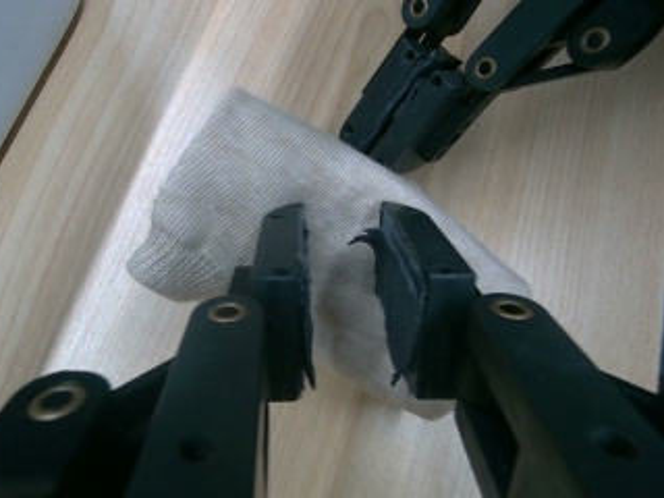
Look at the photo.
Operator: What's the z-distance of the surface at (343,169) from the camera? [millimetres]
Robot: 92mm
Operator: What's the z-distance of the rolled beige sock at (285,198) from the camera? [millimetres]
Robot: 90mm
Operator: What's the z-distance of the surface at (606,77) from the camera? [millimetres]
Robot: 169mm
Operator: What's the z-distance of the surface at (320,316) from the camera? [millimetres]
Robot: 100mm
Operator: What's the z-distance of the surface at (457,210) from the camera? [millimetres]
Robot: 150mm
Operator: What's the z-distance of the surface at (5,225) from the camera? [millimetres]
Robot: 138mm
